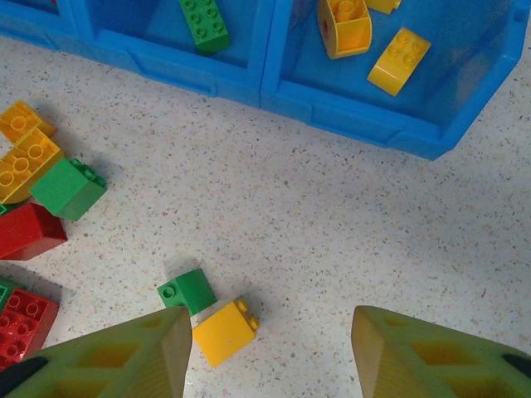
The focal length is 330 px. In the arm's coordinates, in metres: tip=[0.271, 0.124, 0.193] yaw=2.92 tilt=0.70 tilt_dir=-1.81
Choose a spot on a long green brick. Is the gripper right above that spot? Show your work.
Long green brick: pixel (203, 22)
Going straight down, the gripper lands at: (268, 296)
Offset right in the image ≈ -0.057 m
Offset up in the image ≈ 0.245 m
Image right, in the arm's axes = (cos(yaw), sin(yaw)) = (cos(2.92), sin(2.92)) = (-0.976, 0.220)
Image up, in the arm's axes = (-sin(yaw), cos(yaw)) = (-0.220, -0.976)
Move = offset right × image right + offset up × image up = -0.057 × (-0.976, 0.220) + 0.245 × (-0.220, -0.976) = (0.002, -0.252) m
Goal = tip + move = (0.271, 0.124) + (0.002, -0.252) = (0.273, -0.128) m
Length of the move = √(0.002² + (-0.252)²) = 0.252 m
Lined up (within 0.02 m)? 0.252 ≥ 0.02, so no
